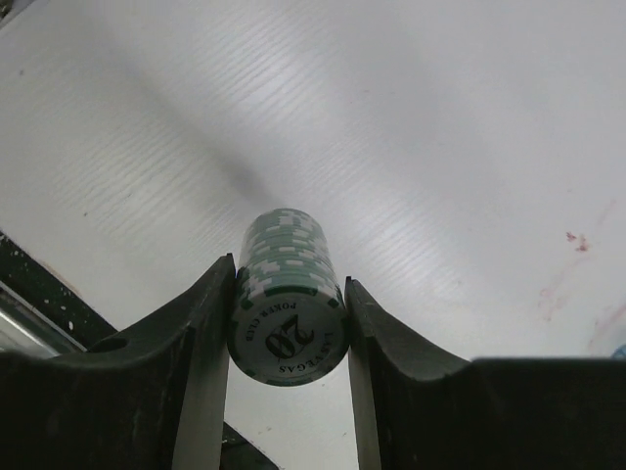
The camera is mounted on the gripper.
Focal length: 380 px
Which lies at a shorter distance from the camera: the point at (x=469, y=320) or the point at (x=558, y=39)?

the point at (x=558, y=39)

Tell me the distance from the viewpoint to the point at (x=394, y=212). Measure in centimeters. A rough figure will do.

approximately 24 centimeters

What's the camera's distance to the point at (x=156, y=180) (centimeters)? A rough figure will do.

approximately 21 centimeters

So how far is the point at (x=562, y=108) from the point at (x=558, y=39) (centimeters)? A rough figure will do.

approximately 4 centimeters

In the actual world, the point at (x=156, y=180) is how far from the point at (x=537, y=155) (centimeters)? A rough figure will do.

approximately 23 centimeters

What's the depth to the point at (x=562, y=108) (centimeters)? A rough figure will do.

approximately 24 centimeters

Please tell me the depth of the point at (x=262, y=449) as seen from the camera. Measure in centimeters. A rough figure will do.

approximately 28 centimeters

